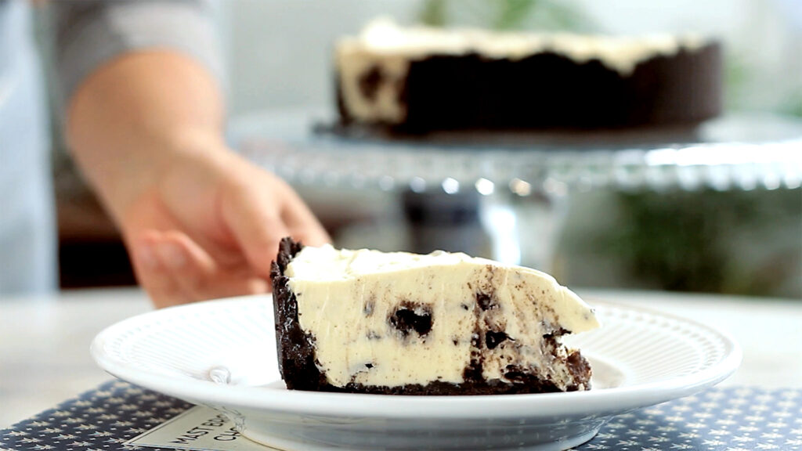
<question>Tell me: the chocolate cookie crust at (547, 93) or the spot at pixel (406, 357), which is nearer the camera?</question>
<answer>The spot at pixel (406, 357)</answer>
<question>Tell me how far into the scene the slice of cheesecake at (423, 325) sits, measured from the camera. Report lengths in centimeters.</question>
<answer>~45.4 cm</answer>
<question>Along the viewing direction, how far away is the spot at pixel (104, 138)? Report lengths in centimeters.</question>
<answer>~69.5 cm</answer>
